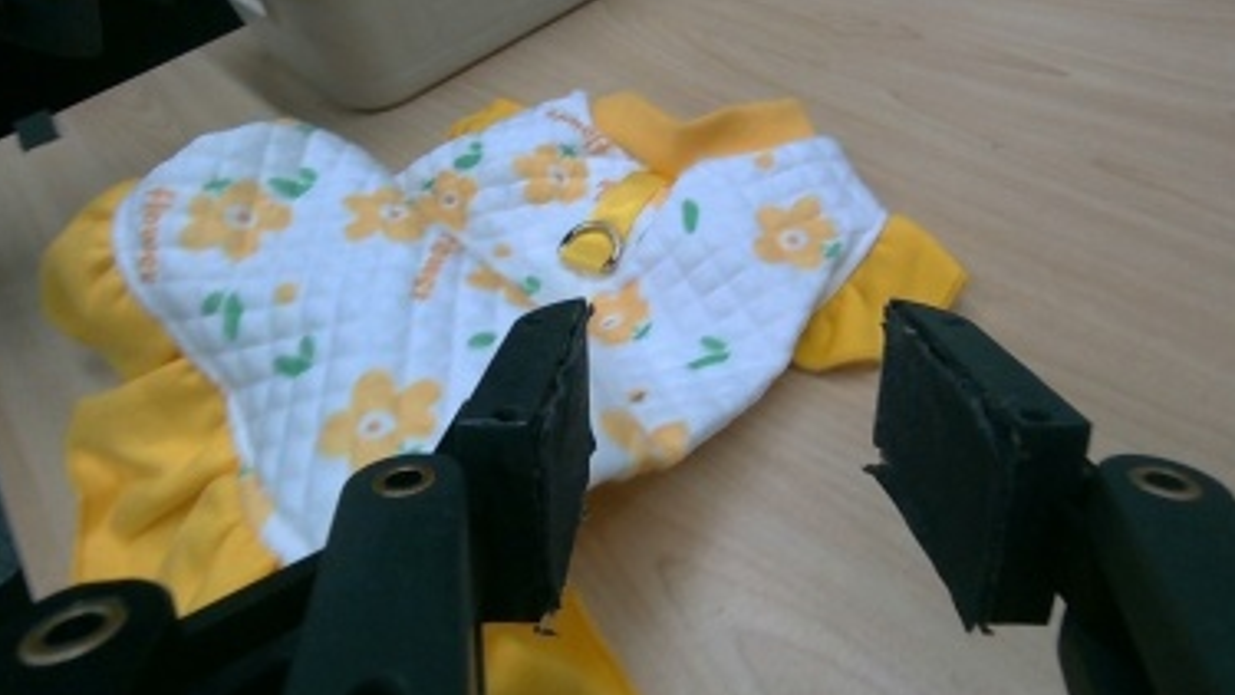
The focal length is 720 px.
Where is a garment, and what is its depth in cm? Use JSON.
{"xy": [294, 284], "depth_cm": 20.2}
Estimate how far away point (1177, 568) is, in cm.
5.5
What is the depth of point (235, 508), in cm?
17.6
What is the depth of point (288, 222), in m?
0.219
